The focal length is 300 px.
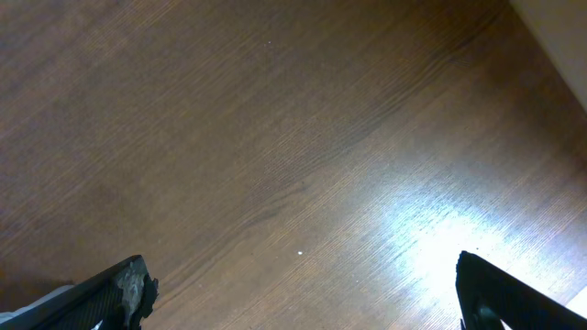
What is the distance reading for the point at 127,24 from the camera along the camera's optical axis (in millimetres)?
355

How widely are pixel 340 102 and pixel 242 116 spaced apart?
0.127 metres

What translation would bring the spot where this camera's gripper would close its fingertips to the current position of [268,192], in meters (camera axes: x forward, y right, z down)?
(0.282, -0.028, 0.001)

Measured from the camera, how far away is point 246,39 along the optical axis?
370 mm

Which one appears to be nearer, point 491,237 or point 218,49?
point 218,49

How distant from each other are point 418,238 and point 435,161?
0.106m

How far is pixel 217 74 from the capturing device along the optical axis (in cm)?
36.7

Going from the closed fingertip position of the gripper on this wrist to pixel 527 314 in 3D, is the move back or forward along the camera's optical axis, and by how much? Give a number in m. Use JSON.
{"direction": "back", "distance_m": 0.032}

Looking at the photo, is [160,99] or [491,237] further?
[491,237]

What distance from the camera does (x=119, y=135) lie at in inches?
14.05

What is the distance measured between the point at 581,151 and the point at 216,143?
50.6 centimetres

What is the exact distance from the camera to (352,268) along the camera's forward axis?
0.391 m

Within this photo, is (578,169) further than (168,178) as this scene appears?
Yes

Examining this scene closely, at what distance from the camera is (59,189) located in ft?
1.153

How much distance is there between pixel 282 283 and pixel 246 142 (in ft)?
0.612

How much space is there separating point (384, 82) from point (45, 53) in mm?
415

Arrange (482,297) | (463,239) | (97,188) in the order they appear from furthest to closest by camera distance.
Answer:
1. (463,239)
2. (97,188)
3. (482,297)

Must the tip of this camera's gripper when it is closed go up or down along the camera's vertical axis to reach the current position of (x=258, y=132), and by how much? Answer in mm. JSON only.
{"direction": "up", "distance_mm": 74}

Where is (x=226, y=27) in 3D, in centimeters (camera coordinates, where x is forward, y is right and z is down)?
(36.7, -8.0, -17.0)

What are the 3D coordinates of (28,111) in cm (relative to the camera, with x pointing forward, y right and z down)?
(34.6, -30.8, -6.2)

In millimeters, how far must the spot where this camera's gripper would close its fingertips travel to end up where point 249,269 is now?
304

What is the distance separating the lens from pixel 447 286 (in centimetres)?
40.5

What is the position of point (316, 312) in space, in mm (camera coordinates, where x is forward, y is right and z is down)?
(387, 34, 194)

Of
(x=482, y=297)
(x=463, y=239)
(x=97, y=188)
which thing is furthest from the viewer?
(x=463, y=239)

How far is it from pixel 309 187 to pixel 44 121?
0.327 m

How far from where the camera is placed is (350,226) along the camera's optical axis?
0.389 meters

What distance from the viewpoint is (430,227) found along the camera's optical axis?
40.0 centimetres
